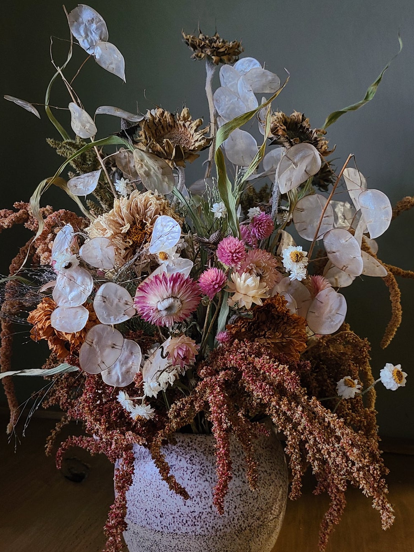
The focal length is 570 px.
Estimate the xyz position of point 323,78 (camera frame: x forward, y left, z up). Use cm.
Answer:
(122, -25, 43)

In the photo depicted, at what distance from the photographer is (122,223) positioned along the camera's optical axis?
69cm

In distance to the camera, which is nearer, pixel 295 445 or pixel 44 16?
pixel 295 445

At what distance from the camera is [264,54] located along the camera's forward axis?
48.7 inches

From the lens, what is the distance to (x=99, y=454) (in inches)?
48.7

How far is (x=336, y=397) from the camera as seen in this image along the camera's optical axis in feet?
2.58

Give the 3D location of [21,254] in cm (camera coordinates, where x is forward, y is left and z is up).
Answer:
(85, 28, 3)

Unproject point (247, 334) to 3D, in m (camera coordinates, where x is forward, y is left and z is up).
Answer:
(0.70, -0.05, -0.07)

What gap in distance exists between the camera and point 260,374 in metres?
0.64

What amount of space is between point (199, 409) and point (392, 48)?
2.97ft

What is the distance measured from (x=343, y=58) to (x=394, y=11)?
0.13 m

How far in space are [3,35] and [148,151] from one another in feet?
2.84

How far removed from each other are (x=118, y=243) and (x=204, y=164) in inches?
16.6

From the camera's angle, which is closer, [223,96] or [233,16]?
[223,96]

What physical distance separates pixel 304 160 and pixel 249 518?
1.58ft

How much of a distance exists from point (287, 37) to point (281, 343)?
0.81 meters

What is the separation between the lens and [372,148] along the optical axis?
1215 mm

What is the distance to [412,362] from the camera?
1.23 meters

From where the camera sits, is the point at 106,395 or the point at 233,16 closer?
the point at 106,395

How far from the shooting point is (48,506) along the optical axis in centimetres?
101

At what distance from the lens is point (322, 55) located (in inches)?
47.8
